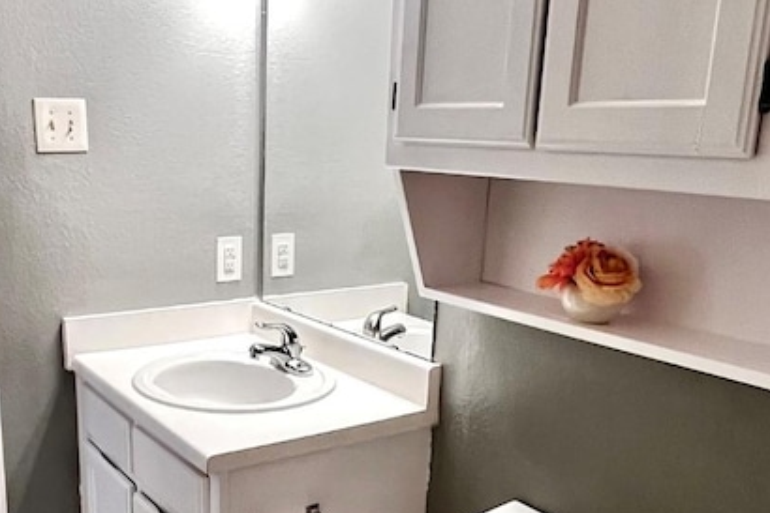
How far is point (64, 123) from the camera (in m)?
1.940
